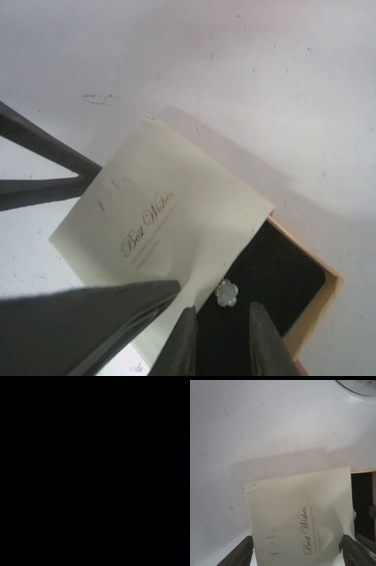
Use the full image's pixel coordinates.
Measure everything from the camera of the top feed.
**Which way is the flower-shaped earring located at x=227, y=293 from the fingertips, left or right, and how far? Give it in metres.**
0.011 metres to the right

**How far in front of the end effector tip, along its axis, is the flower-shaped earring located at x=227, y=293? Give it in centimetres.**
2.3 centimetres

